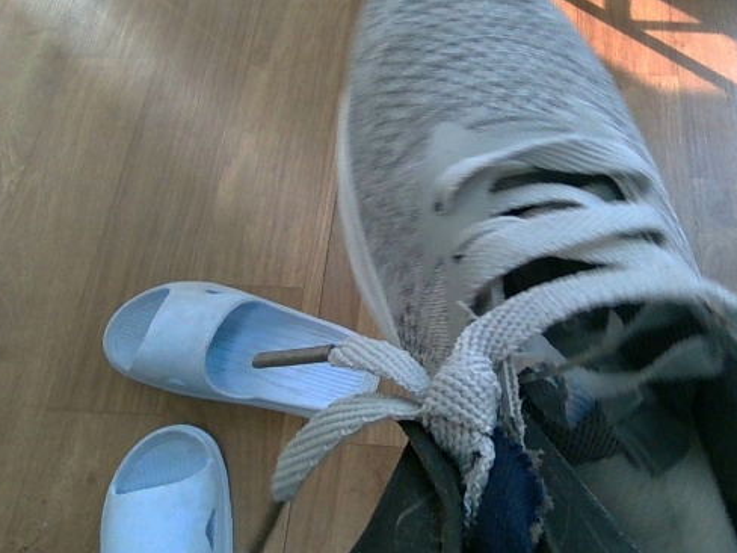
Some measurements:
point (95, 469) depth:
0.529 m.
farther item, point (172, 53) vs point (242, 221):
Point (172, 53).
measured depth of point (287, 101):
0.645 m.
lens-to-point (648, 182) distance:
0.125 m.
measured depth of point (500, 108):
0.136 m.
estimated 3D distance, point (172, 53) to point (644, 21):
0.521 m.
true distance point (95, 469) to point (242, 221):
0.254 m.
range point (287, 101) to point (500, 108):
0.542 m.
